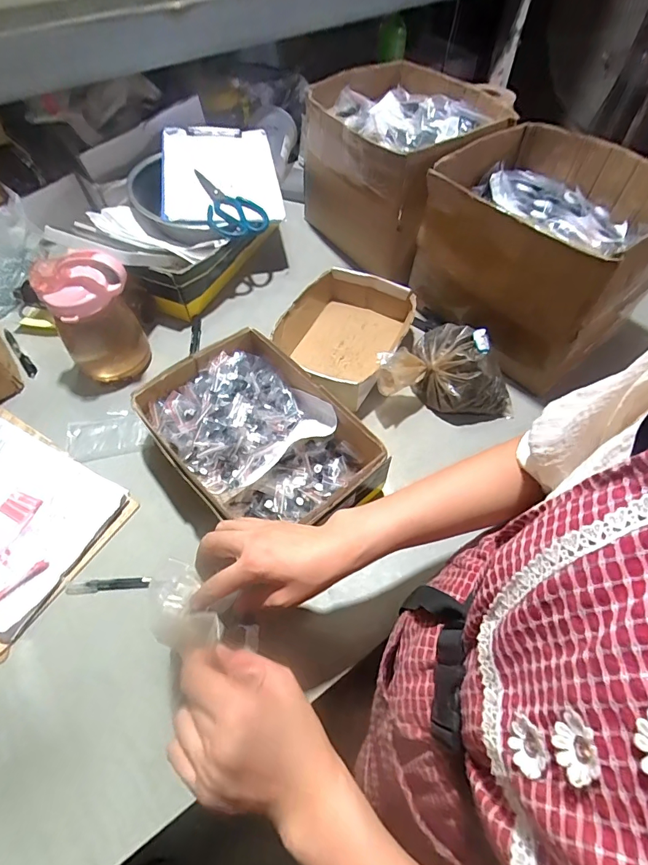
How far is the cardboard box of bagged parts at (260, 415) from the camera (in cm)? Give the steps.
Opposite edges: (178, 362), (323, 522)
Actual size ≈ 29.4 cm
Apparent size = √((323 − 178)² + (522 − 362)²) = 216 px
Focal length ≈ 420 px
Distance = focal length × actual size ÷ apparent size = 420 × 29.4 ÷ 216 = 57.2 cm
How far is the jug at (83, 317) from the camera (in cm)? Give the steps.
Opposite edges: (69, 251), (112, 384)
Actual size ≈ 21.3 cm
Apparent size = √((112 − 69)² + (384 − 251)²) = 140 px
Distance = focal length × actual size ÷ apparent size = 420 × 21.3 ÷ 140 = 63.9 cm
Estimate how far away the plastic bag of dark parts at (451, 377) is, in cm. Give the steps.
Opposite edges: (377, 377), (509, 395)
Actual size ≈ 20.8 cm
Apparent size = √((509 − 377)² + (395 − 377)²) = 133 px
Distance = focal length × actual size ÷ apparent size = 420 × 20.8 ÷ 133 = 65.7 cm
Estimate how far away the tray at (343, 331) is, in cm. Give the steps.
Opposite edges: (409, 288), (338, 400)
Actual size ≈ 22.4 cm
Apparent size = √((409 − 338)² + (400 − 288)²) = 133 px
Distance = focal length × actual size ÷ apparent size = 420 × 22.4 ÷ 133 = 70.7 cm
